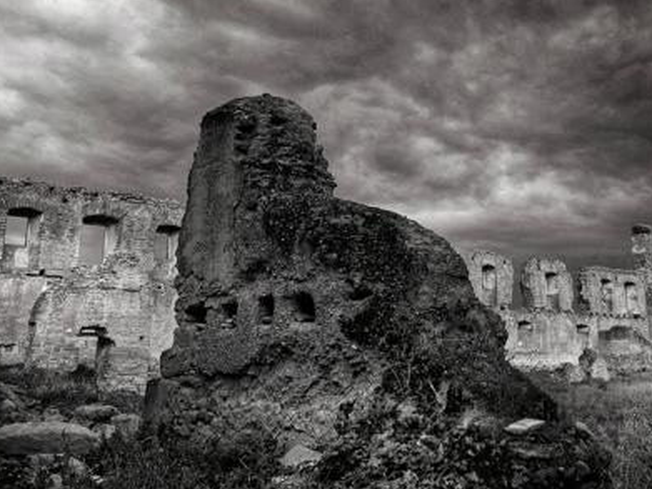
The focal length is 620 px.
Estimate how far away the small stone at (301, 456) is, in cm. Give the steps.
Opposite edges: (279, 461), (321, 452)
True size ≈ 39.3 cm
Apparent size = √((321 - 279)² + (461 - 452)²) = 43 px
Depth = focal length × true size / apparent size = 620 × 39.3 / 43 = 566.7 cm
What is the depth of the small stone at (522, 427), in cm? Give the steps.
Opposite edges: (506, 432), (543, 419)
True size ≈ 32.7 cm
Apparent size = √((543 - 506)² + (432 - 419)²) = 39 px
Depth = focal length × true size / apparent size = 620 × 32.7 / 39 = 519.8 cm
